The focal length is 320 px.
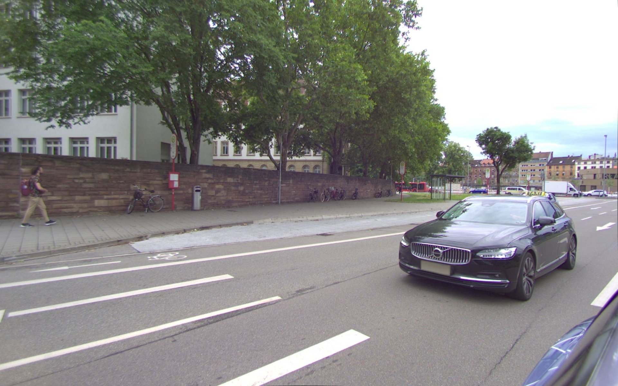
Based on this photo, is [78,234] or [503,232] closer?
[503,232]

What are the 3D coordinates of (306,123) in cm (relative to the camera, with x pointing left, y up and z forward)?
(-12, 393, 1974)

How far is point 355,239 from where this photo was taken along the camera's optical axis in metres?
10.1

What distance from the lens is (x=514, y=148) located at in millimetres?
50548

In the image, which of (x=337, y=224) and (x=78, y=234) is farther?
(x=337, y=224)

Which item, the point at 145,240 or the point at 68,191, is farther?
the point at 68,191

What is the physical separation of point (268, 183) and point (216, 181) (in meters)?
4.09

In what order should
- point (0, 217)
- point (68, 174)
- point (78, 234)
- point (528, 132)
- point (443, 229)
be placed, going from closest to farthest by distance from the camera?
point (443, 229) < point (78, 234) < point (0, 217) < point (68, 174) < point (528, 132)

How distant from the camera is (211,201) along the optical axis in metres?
17.3

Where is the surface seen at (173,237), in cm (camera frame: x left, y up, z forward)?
(396, -141, 965)

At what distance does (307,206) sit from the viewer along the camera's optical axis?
19.9 metres

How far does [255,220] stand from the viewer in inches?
522

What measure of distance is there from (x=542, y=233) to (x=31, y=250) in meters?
9.89

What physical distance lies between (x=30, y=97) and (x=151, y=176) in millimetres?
5476

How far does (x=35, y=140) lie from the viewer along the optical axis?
23292mm

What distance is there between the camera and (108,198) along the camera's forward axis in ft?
43.8

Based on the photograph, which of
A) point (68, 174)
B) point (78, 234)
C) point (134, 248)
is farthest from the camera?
point (68, 174)

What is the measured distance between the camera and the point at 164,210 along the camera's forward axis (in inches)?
588

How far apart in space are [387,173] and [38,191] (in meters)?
48.5

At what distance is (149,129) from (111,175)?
1049cm

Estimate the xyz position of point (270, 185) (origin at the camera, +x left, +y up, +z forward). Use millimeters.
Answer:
(2230, 250, 20823)

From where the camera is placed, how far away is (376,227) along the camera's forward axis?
13.6 m

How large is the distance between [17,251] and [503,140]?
58052 mm
